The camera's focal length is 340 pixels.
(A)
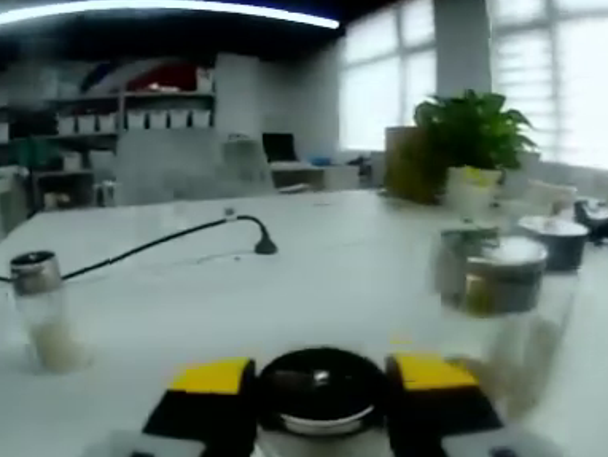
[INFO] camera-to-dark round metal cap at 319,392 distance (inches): 3.7
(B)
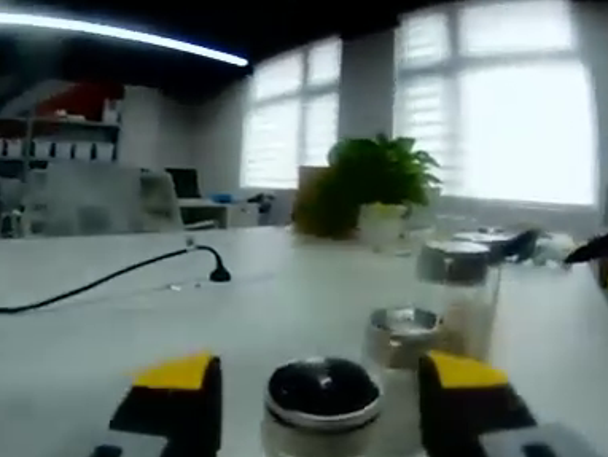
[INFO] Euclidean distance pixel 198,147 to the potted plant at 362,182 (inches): 198.7
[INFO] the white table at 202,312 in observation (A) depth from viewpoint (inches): 12.8
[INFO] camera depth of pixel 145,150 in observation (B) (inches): 185.2
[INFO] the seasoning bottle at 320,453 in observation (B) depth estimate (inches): 3.8
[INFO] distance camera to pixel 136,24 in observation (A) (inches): 157.6
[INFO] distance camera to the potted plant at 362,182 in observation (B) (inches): 41.6
